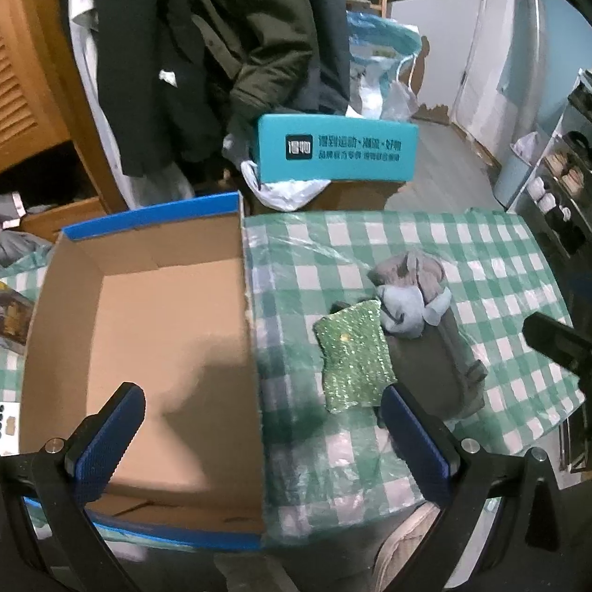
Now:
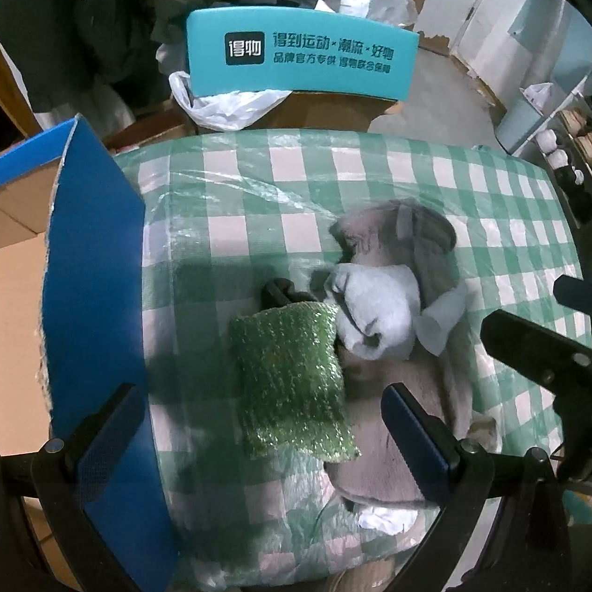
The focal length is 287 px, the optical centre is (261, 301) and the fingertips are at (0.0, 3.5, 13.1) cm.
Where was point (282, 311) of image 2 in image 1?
[350, 308]
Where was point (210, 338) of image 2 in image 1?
[303, 335]
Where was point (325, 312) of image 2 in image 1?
[375, 305]
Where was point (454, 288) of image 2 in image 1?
[442, 293]
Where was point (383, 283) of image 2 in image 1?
[403, 291]
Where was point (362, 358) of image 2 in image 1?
[395, 332]
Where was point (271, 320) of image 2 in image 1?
[344, 314]
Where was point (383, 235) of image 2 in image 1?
[400, 272]
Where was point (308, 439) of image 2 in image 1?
[369, 390]
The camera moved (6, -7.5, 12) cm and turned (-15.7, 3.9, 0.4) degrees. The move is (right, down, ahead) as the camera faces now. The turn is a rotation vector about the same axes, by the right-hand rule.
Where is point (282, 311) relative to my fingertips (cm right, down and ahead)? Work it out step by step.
In image 1: (350, 308)
Lens distortion: small
Corrected for the turn = (350, 308) rotated by (15.7, -3.9, -0.4) degrees = (331, 228)
Shift in y = 228 − 311 = -83 px
Pixels from centre = 228 − 301 = -73 px
Depth = (focal length × move down − pixels from centre × move ahead) ÷ shift = (287 × (-7.5) − (-73) × 12) ÷ (-83) = (-2152.5 − (-876)) ÷ (-83) = -1276.5 ÷ (-83) = 15.4 cm
Right of the camera = (x − centre x) × depth ÷ focal length = (282 − 261) × 15.4 ÷ 287 = 1.1 cm
Down from the camera = (y − centre y) × depth ÷ focal length = (311 − 301) × 15.4 ÷ 287 = 0.5 cm
Offset = (right, down, depth) − fingertips = (1.1, 0.5, 15.4) − (0.0, 3.5, 13.1) = (1.1, -3.0, 2.3) cm
Between the fingers? no
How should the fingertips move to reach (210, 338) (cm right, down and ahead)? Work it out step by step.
In image 1: (303, 335)
Lens distortion: small
Corrected for the turn = (303, 335) rotated by (15.7, -3.9, -0.4) degrees = (283, 256)
Shift in y = 256 − 338 = -82 px
Pixels from centre = 256 − 301 = -45 px
Depth = (focal length × move down − pixels from centre × move ahead) ÷ shift = (287 × (-7.5) − (-45) × 12) ÷ (-82) = (-2152.5 − (-540)) ÷ (-82) = -1612.5 ÷ (-82) = 19.7 cm
Right of the camera = (x − centre x) × depth ÷ focal length = (210 − 261) × 19.7 ÷ 287 = -3.5 cm
Down from the camera = (y − centre y) × depth ÷ focal length = (338 − 301) × 19.7 ÷ 287 = 2.5 cm
Offset = (right, down, depth) − fingertips = (-3.5, 2.5, 19.7) − (0.0, 3.5, 13.1) = (-3.5, -1.0, 6.6) cm
Between the fingers? no
